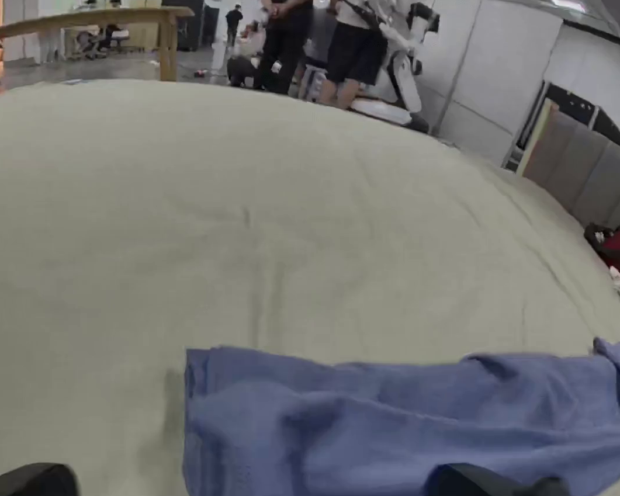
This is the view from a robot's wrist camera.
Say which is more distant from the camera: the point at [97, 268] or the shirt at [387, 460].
The point at [97, 268]
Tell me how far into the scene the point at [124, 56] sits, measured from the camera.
About 5.15 m
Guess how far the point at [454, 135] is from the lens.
About 3.19 m
